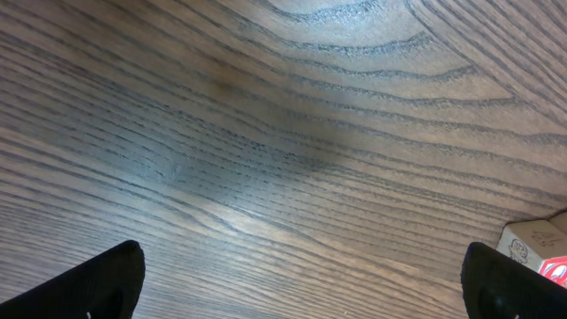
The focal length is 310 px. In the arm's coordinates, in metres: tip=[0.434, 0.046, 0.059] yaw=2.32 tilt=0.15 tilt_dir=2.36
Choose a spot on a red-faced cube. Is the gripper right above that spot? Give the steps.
Red-faced cube: pixel (534, 243)
Where the gripper would land: (277, 160)
Offset right in the image ≈ 0.153 m
Offset up in the image ≈ -0.057 m
Image right, in the arm's axes = (cos(yaw), sin(yaw)) = (cos(2.32), sin(2.32)) = (-0.681, 0.732)
Image up, in the arm's axes = (-sin(yaw), cos(yaw)) = (-0.732, -0.681)
Move = offset right * image right + offset up * image up = 0.153 * (-0.681, 0.732) + (-0.057) * (-0.732, -0.681) = (-0.062, 0.151) m
New position = tip + move = (0.434, 0.046) + (-0.062, 0.151) = (0.372, 0.197) m
Distance to move = sqrt((-0.062)^2 + 0.151^2) = 0.163 m
Lined up (within 0.02 m)? 0.163 >= 0.02, so no
